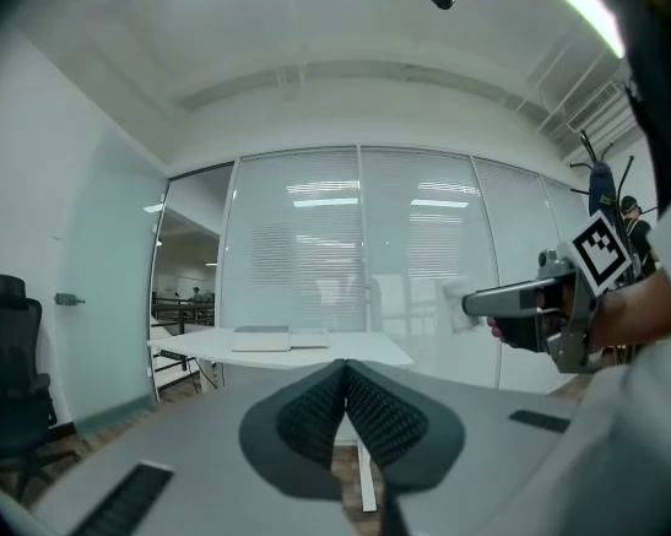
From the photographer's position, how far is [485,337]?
1.115m

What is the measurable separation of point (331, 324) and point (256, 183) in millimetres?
1285

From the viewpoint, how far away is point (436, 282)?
3.962ft

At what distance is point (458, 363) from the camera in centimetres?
110.0

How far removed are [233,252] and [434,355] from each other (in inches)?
65.24

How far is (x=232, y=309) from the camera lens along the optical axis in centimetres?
125.3

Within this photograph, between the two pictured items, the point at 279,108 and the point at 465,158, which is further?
the point at 279,108

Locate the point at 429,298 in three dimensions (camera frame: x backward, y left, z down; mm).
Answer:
(-1192, -657, 215)

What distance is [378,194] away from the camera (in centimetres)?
134.4

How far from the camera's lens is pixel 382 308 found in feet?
3.943

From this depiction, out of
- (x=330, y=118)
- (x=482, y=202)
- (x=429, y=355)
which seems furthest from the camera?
(x=330, y=118)

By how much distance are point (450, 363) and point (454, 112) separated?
2.496m

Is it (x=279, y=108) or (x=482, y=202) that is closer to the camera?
(x=482, y=202)

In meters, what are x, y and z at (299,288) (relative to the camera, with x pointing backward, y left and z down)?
(-1.258, 0.245, 0.144)

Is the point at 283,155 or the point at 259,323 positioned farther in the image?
the point at 283,155

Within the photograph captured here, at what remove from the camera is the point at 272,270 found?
1290 millimetres

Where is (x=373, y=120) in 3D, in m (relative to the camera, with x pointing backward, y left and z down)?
(-1.453, -0.348, -1.392)

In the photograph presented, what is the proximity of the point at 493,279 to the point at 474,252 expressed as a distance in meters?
0.273

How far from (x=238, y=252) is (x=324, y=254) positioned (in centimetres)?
66.3

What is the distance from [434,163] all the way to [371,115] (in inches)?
30.34

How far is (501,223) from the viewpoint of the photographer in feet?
4.064

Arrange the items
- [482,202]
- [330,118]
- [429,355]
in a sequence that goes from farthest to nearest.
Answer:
[330,118]
[482,202]
[429,355]

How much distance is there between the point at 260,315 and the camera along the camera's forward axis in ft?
4.065
